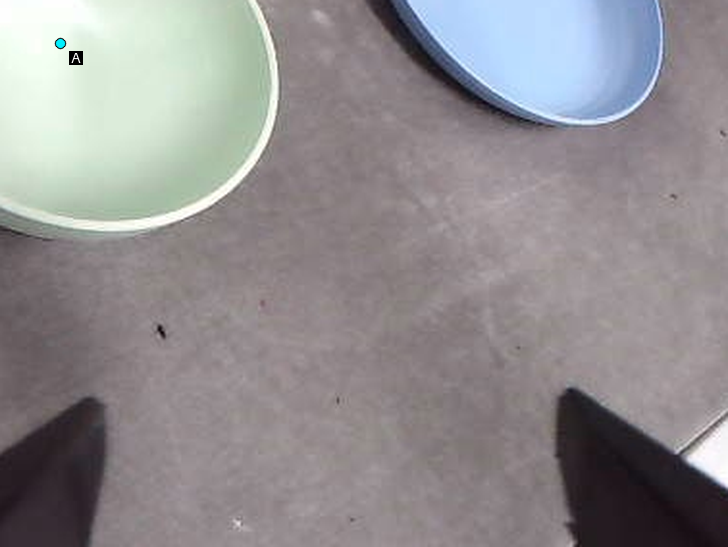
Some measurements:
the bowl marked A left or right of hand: left
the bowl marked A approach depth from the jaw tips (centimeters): 22.9
